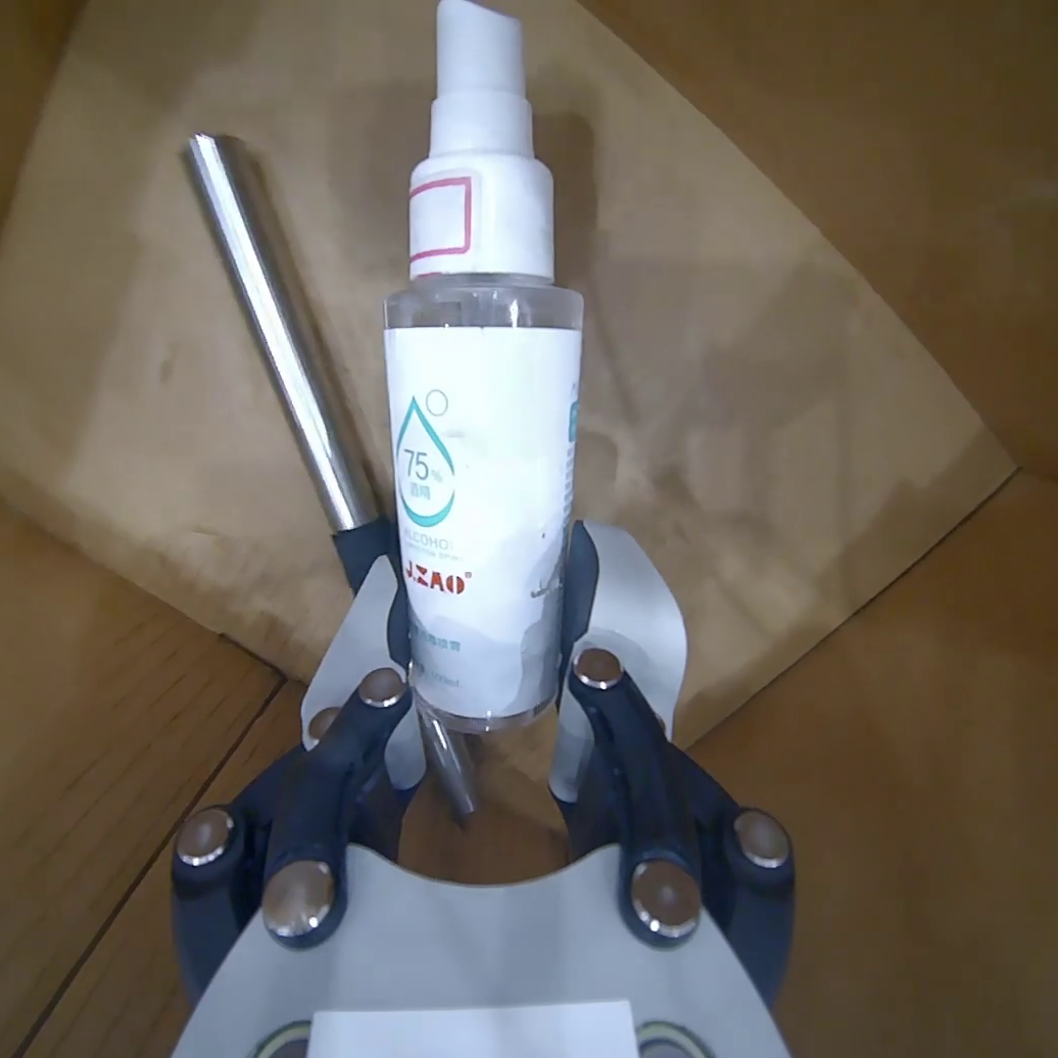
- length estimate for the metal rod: 11.0 centimeters.
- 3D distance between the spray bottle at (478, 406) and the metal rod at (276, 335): 8.3 centimeters.
